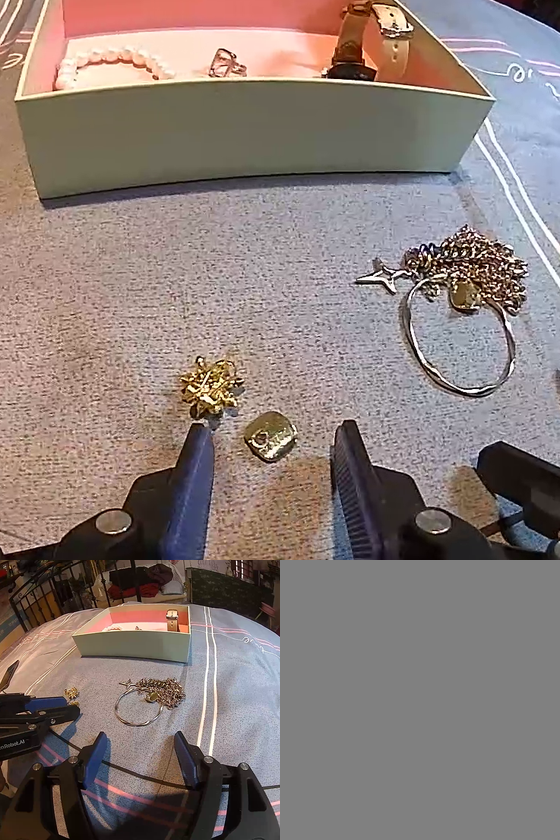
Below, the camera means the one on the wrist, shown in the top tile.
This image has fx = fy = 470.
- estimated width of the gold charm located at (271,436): 1.5 centimeters
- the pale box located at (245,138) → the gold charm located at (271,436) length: 10.9 centimeters
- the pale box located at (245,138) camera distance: 16.8 centimeters
